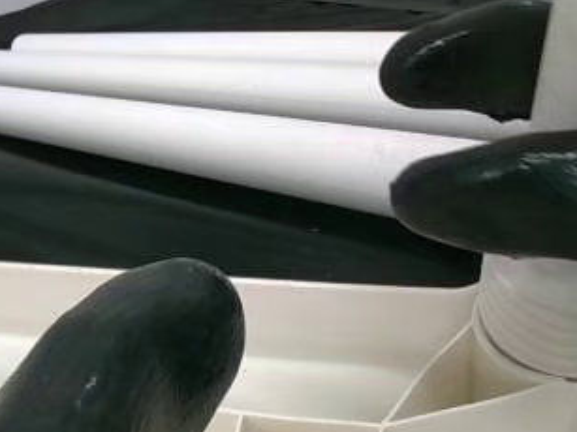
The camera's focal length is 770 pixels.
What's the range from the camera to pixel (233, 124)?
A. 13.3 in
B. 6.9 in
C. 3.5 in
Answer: A
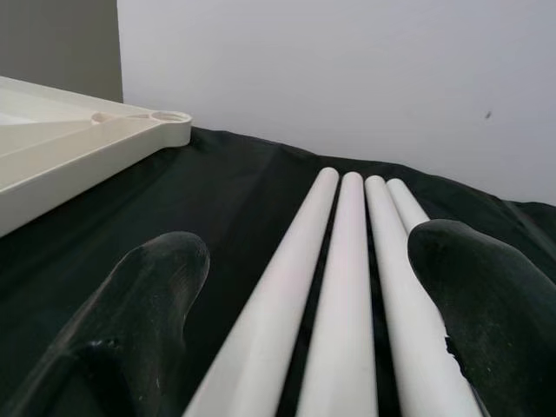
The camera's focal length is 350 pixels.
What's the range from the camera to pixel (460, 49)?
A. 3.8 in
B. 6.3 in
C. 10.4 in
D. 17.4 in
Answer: D
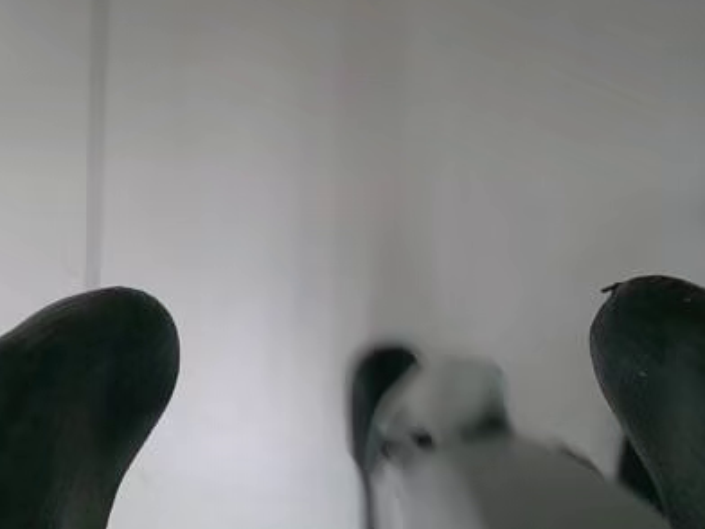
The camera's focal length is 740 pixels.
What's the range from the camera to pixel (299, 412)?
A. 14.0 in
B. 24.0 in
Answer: B
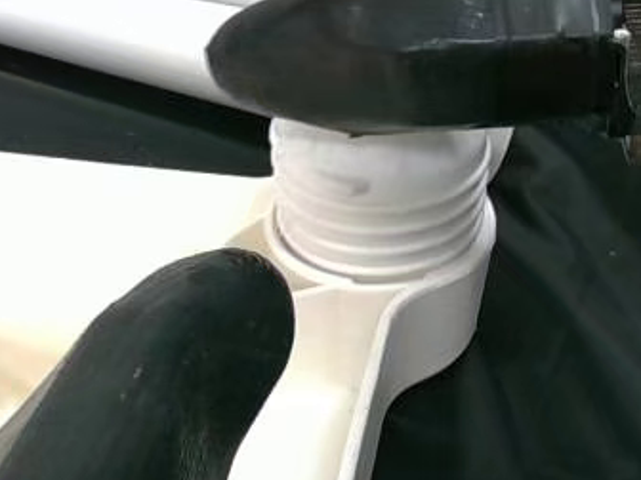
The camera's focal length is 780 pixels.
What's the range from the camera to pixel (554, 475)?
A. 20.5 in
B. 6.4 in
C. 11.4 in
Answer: B
